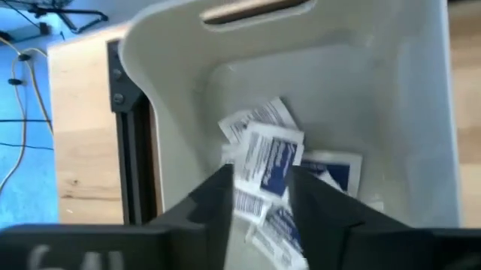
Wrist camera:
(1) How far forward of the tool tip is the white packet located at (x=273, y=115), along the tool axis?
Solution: 75 millimeters.
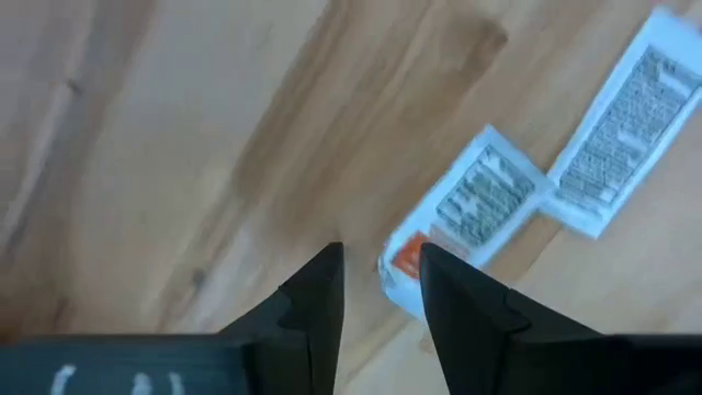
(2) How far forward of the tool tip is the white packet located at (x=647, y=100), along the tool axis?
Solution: 16 millimeters.
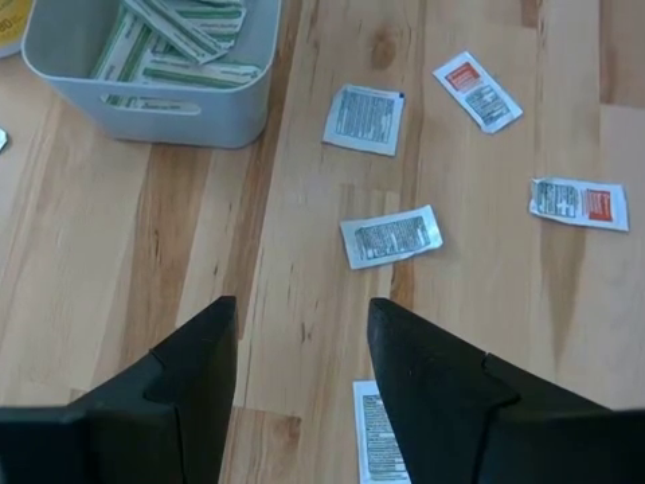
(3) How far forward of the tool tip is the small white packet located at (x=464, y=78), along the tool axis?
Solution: 239 millimeters.
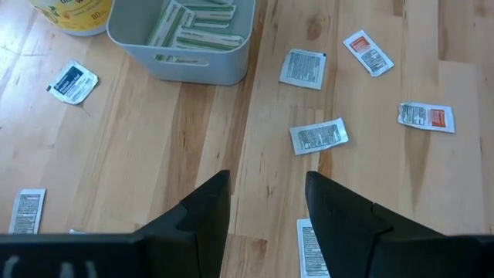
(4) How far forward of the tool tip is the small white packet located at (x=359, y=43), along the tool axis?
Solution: 240 millimeters.
